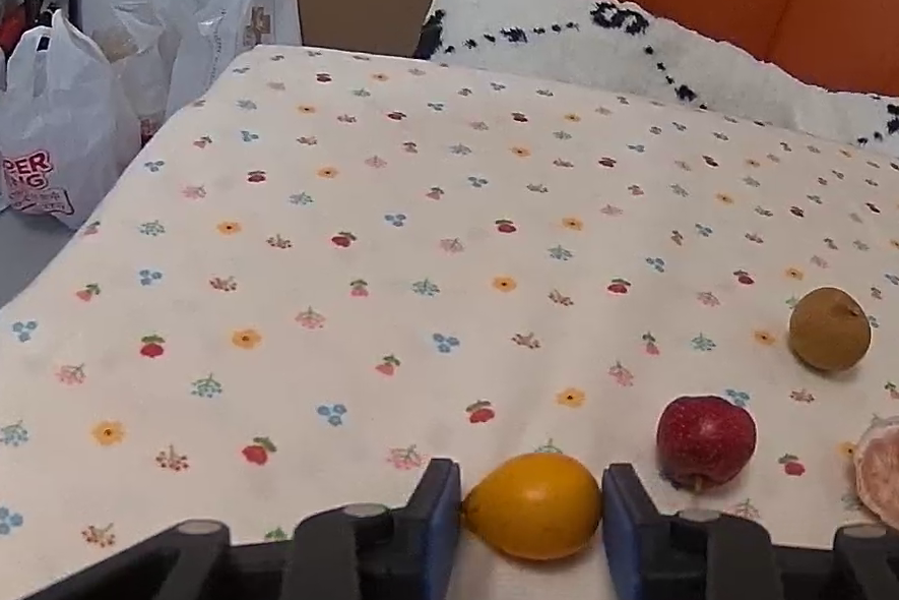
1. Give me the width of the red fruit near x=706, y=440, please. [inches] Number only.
1.0
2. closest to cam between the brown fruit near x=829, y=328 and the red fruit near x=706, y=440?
red fruit
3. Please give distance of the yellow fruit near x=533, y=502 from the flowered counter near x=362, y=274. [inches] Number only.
3.9
